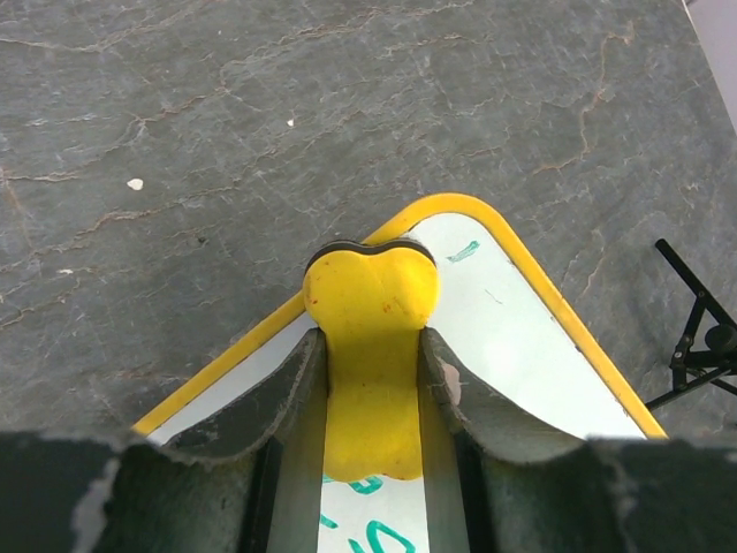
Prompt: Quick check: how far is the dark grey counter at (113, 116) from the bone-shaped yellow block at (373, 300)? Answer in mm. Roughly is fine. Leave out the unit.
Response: 202

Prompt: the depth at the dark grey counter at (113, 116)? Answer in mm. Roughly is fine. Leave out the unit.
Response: 259

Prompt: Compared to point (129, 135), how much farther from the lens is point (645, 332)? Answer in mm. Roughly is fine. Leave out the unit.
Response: 151

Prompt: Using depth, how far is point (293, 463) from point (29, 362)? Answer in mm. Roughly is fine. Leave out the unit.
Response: 200

